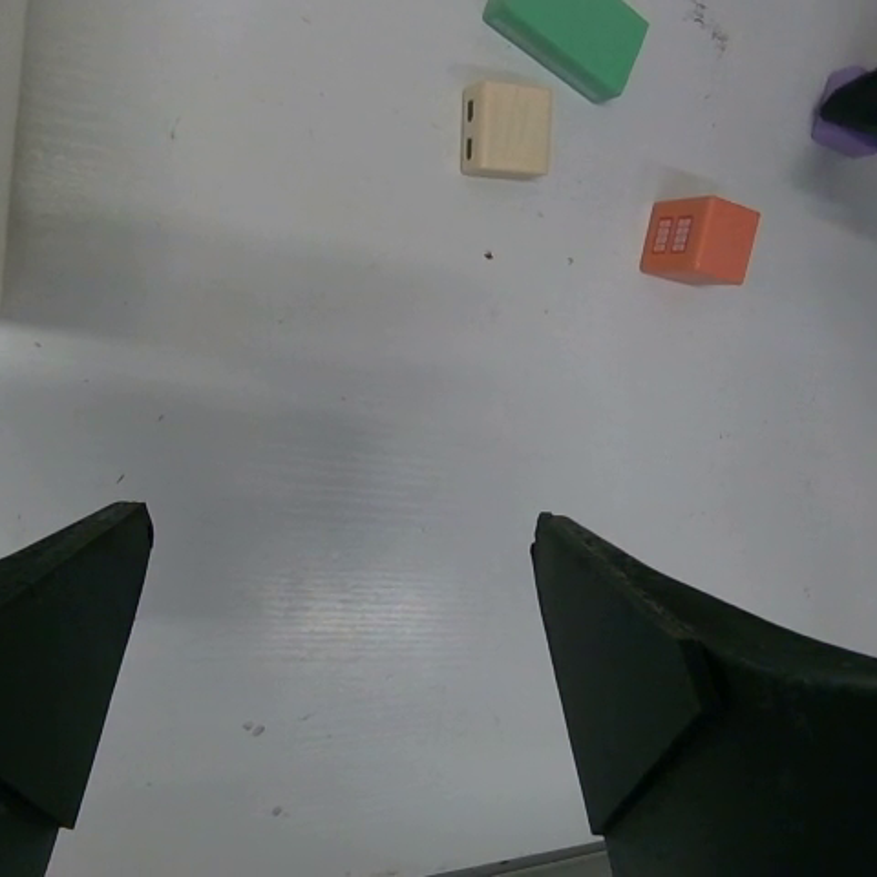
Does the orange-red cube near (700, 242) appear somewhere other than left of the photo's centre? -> yes
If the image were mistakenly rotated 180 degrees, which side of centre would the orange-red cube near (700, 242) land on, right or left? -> left
